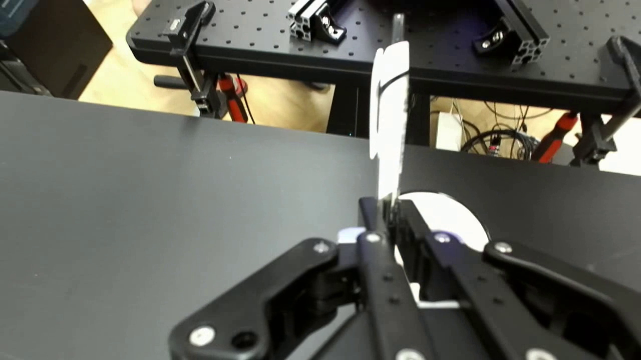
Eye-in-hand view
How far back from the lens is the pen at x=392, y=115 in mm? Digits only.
147
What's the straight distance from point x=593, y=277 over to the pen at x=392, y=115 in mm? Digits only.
84
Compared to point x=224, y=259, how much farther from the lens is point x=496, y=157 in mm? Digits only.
58
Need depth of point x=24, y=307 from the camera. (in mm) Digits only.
348
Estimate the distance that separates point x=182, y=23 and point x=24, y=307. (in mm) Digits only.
332
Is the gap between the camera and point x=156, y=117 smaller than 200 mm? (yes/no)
No.
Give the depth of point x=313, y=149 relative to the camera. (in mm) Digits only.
441
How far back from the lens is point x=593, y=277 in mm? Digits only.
106
